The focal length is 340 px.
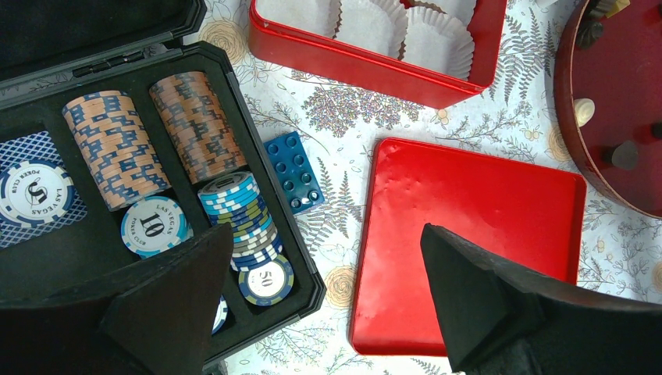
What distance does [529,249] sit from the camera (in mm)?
357

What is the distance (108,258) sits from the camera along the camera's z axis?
0.214 metres

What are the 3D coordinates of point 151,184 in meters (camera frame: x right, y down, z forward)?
(-0.113, -0.004, 0.209)

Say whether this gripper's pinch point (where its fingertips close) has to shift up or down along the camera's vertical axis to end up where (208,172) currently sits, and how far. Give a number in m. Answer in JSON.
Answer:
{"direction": "up", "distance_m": 0.031}

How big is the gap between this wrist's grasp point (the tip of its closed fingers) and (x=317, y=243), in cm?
15.6

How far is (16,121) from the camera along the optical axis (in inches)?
8.07

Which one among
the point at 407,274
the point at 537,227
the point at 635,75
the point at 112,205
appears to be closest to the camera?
the point at 112,205

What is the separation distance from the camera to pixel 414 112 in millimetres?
325

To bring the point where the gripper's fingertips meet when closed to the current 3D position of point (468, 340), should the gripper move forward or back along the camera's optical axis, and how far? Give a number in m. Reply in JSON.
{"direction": "back", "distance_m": 0.049}

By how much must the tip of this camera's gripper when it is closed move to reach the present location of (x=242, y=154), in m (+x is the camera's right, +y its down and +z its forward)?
(-0.060, -0.044, 0.083)

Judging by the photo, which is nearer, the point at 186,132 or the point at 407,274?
the point at 186,132

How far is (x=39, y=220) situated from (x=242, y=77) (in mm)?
175

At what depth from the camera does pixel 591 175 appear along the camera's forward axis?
358mm

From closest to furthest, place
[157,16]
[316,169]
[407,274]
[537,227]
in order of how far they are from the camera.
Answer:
[157,16], [316,169], [407,274], [537,227]

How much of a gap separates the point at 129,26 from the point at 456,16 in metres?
0.282

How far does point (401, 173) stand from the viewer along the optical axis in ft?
1.052

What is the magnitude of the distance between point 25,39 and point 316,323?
0.291m

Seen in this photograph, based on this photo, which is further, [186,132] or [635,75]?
[635,75]

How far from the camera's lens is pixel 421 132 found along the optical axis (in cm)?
32.7

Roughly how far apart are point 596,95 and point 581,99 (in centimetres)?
3.1

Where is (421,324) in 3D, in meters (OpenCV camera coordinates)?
(0.087, 0.131, 0.327)

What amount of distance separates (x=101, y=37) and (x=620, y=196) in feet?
1.604

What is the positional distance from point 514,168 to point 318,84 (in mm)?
222

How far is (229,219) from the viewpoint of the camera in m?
0.220

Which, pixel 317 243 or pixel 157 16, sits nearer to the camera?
pixel 157 16

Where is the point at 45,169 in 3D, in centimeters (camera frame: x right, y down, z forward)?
(-17.8, -1.4, 20.6)

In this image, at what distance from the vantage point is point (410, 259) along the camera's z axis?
0.323 metres
